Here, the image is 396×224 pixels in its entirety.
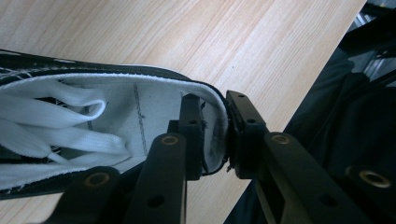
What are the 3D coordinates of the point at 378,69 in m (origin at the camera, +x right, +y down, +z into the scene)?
(1.016, -0.240, 1.133)

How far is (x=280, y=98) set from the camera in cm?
18.5

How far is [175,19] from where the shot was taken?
14.7 cm

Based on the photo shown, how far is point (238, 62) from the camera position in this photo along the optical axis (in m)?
0.167

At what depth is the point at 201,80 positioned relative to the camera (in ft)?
0.521

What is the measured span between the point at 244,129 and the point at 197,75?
0.088 m

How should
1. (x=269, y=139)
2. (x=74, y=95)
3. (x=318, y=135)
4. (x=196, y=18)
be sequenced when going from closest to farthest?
(x=269, y=139) → (x=74, y=95) → (x=196, y=18) → (x=318, y=135)

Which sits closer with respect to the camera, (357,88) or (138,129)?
(138,129)

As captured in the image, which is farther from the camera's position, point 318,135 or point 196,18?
point 318,135

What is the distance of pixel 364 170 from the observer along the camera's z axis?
61 mm

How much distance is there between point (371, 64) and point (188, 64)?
4.529ft

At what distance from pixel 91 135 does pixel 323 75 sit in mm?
288

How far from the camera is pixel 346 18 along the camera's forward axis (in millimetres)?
201

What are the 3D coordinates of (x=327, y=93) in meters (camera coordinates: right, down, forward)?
(0.177, -0.025, 0.276)

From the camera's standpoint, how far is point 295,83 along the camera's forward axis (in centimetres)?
18.9

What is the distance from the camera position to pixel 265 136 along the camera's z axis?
0.078m

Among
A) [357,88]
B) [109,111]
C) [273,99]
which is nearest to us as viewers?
[109,111]

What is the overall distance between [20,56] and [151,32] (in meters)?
0.078

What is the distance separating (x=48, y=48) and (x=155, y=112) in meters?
0.077

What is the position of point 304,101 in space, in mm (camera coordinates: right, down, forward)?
(138, -13, 261)

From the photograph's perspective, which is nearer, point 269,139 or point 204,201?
point 269,139

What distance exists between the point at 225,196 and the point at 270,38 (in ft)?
0.469

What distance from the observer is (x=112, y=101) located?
0.425 ft
